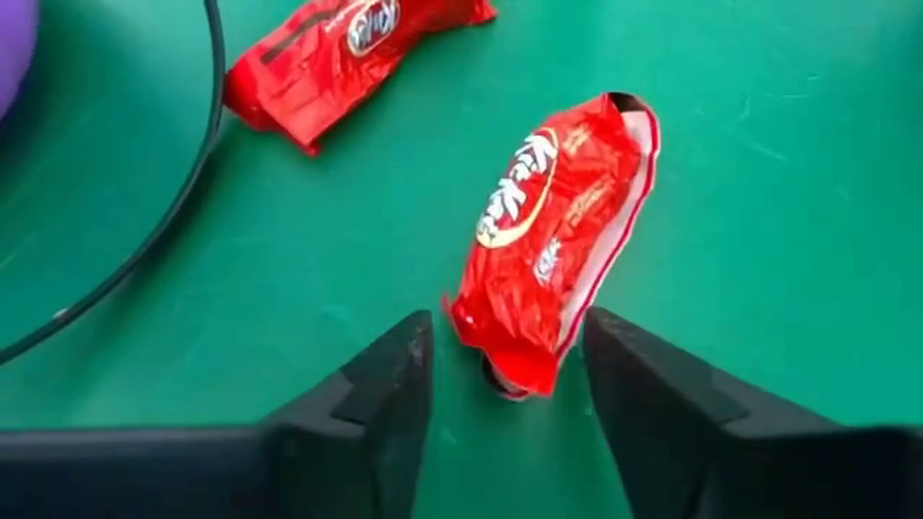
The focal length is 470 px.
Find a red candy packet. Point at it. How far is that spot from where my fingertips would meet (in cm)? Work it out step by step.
Where the fingertips would meet: at (505, 337), depth ≈ 10.9 cm
Red candy packet: at (555, 222), depth ≈ 10.9 cm
Ahead = object depth - fingertip depth = 10.9 - 10.9 = 0.0 cm
Right of the fingertips ≈ 1.2 cm
Down from the fingertips ≈ -2.7 cm
Distance = √(ahead² + right² + down²) = √(0.0² + 1.2² + (-2.7)²) = 3.0 cm
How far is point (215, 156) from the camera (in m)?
0.14
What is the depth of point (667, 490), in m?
0.07
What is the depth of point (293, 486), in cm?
4.1
